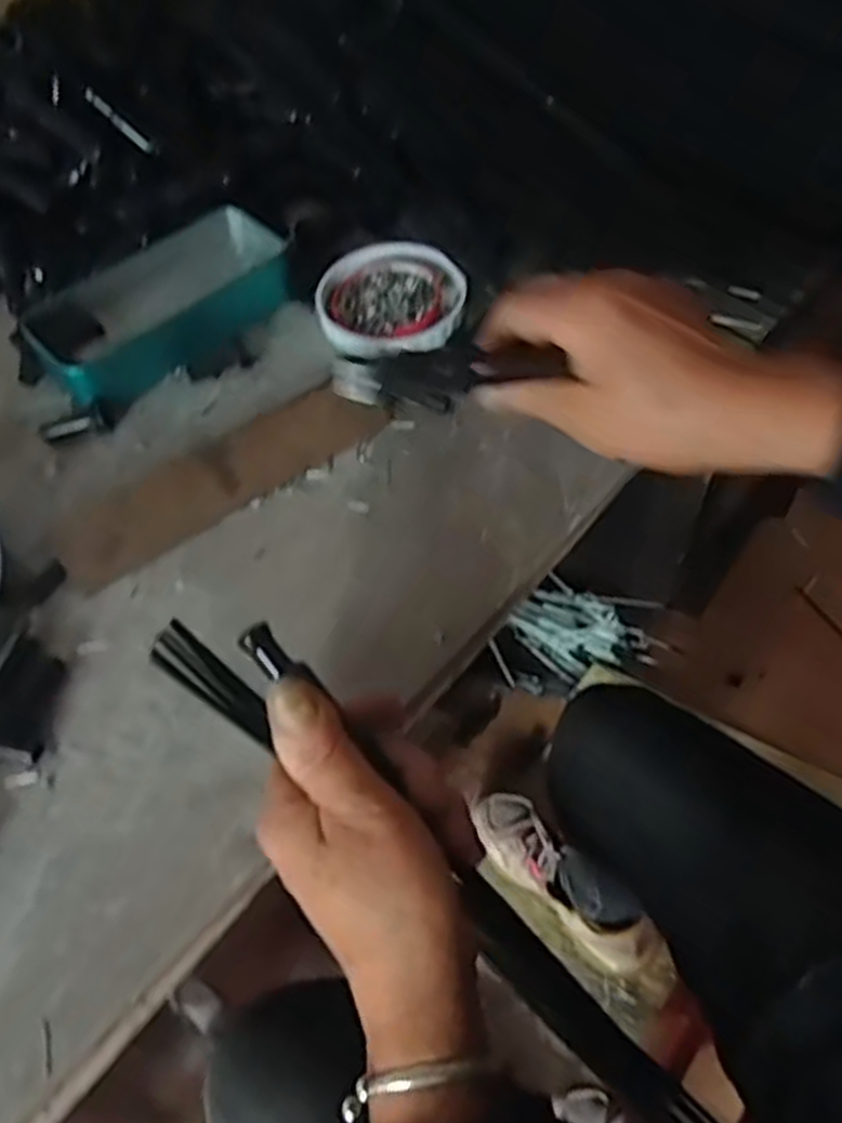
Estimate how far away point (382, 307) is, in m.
0.51
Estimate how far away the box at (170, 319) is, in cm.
51.0
